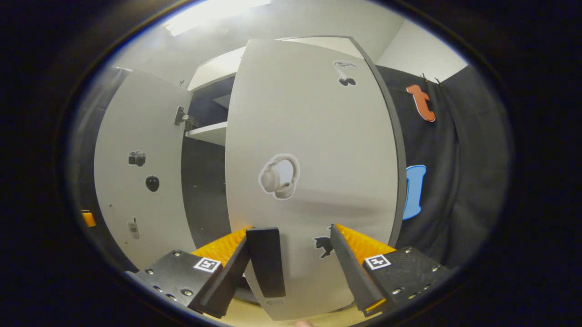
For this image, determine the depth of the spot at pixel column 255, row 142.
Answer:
0.152 meters
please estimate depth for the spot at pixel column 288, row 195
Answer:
0.148 meters
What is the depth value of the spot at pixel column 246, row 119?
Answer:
0.154 meters
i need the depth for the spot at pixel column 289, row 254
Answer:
0.141 meters
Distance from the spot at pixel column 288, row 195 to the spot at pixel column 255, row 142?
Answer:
0.073 meters
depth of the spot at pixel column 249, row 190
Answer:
0.147 meters
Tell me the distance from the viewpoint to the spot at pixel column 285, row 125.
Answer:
0.155 meters
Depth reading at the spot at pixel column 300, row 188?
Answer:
0.149 meters
